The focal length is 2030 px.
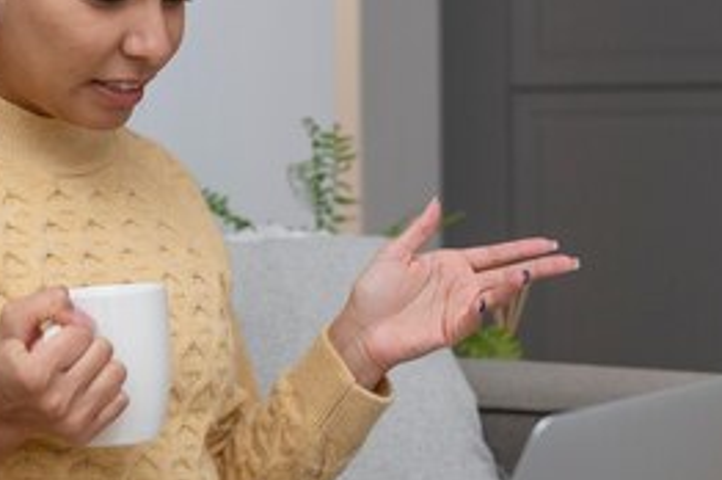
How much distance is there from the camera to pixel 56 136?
1.43 m

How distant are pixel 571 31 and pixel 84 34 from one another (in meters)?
3.59

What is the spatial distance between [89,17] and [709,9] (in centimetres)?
352

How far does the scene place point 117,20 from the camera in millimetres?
1340

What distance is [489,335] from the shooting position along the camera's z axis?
8.87 feet

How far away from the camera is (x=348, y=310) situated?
4.83 feet

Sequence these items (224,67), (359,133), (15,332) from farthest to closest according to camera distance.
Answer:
(359,133)
(224,67)
(15,332)

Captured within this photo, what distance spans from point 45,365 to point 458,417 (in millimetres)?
1012

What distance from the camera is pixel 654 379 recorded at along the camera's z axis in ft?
6.99

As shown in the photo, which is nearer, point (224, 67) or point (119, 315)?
point (119, 315)

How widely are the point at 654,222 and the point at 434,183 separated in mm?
567

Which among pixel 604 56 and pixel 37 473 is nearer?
pixel 37 473

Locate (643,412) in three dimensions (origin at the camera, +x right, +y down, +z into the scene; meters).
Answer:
(0.15, 0.09, 1.09)

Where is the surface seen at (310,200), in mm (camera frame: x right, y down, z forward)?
(-73, -57, 2921)

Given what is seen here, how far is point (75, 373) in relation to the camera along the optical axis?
1112mm

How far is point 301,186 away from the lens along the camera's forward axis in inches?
121

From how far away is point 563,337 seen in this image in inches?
193

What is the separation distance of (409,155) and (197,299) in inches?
119

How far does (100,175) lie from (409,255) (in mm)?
228

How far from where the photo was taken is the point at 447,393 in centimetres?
209

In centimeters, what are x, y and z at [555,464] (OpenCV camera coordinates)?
(10, 11, 103)

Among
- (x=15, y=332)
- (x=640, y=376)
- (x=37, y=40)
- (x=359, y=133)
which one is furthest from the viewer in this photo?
(x=359, y=133)

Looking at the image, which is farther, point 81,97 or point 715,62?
point 715,62
